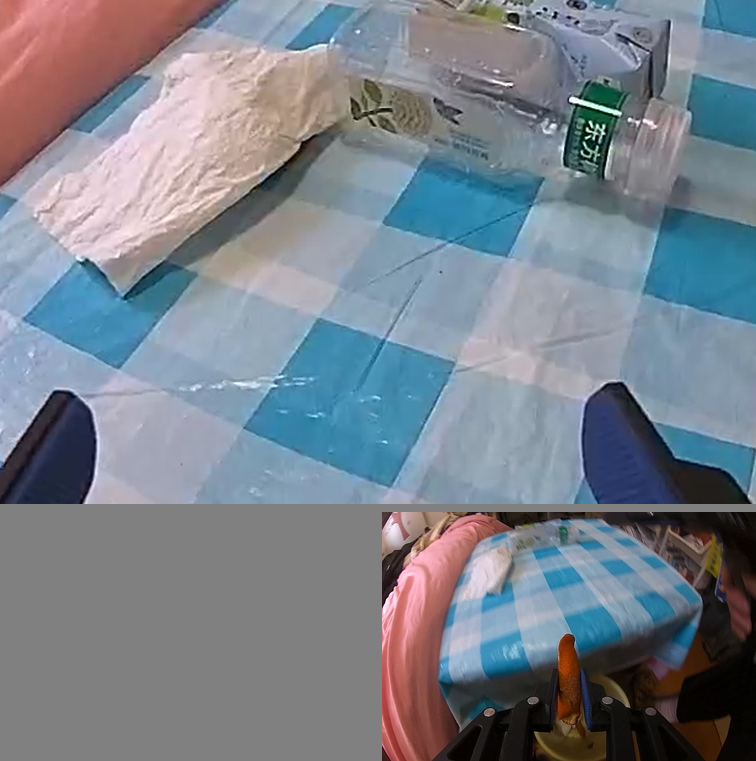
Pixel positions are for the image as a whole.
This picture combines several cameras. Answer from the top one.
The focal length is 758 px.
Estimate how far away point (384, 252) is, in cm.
30.9
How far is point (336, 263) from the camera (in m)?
0.31
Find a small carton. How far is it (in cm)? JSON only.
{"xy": [584, 27], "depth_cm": 33.9}
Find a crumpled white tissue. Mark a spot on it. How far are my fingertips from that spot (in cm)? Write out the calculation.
Where the fingertips would meet: pixel (344, 416), depth ≈ 12.9 cm
Crumpled white tissue: pixel (205, 148), depth ≈ 32.8 cm
Forward = object depth - fingertip depth = 32.8 - 12.9 = 19.9 cm
Right of the fingertips ≈ -5.9 cm
Down from the fingertips ≈ -6.3 cm
Total distance = sqrt(forward^2 + right^2 + down^2) = sqrt(19.9^2 + (-5.9)^2 + (-6.3)^2) = 21.7 cm
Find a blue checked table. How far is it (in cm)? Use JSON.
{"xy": [461, 364], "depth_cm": 26.3}
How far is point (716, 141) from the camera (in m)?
0.33
